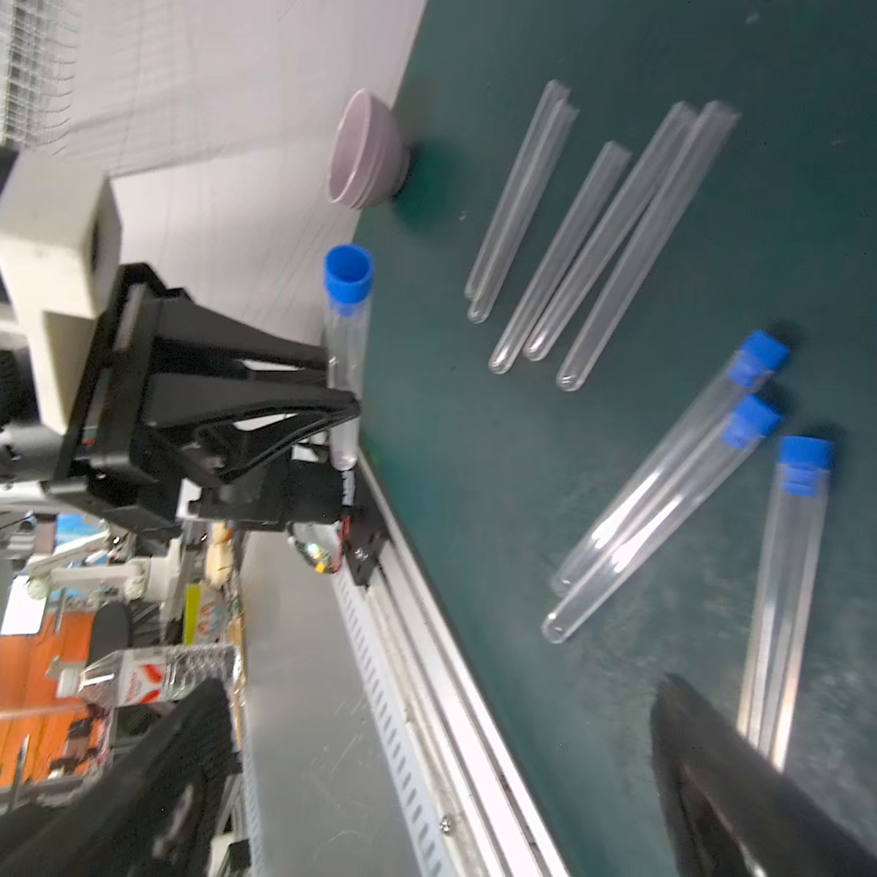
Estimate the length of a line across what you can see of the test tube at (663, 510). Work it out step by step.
Actual size ≈ 16.4 cm
Endpoints: (543, 634), (767, 405)
Size in the image = √((767 − 543)² + (634 − 405)²) = 320 px
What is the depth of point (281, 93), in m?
0.61
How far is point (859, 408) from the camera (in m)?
0.19
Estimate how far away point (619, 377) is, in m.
0.28
